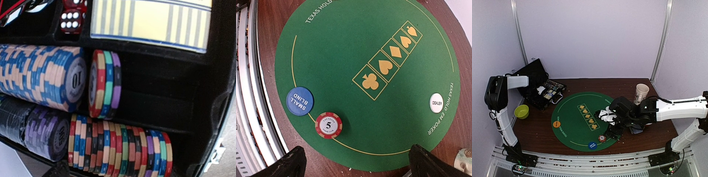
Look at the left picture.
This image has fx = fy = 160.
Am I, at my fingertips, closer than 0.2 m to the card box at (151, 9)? Yes
